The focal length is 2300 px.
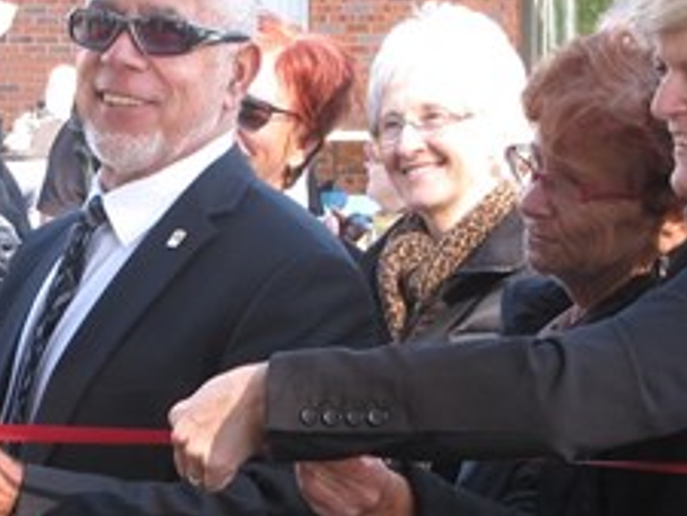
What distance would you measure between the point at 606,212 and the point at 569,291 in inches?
7.9

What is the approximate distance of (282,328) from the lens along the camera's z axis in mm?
3493

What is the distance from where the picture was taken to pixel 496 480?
395 centimetres

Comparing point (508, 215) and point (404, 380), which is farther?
point (508, 215)

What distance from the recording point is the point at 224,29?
3.81m

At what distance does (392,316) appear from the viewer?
480 cm

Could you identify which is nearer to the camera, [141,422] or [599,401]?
[599,401]

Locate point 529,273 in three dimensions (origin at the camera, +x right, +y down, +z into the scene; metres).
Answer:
(0.36, 0.03, 4.51)

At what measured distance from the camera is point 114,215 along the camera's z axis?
3740 mm

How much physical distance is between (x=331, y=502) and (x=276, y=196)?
24.2 inches

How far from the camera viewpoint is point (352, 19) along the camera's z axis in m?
21.0

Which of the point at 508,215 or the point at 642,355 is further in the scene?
the point at 508,215

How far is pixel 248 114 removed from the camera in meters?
5.93

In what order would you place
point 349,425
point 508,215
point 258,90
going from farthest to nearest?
point 258,90
point 508,215
point 349,425

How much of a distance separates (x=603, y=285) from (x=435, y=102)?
56.1 inches

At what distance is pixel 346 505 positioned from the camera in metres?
3.32

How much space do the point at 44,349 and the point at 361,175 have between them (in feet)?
55.6

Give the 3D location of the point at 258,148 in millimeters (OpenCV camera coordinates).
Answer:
(-219, -282, 5923)

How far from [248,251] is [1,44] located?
1899cm

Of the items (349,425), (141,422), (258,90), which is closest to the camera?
(349,425)

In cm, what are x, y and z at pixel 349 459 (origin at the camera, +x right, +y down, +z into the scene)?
(1, 26, 302)

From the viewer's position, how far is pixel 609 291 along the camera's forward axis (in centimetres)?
386

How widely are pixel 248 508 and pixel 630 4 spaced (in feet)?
3.36
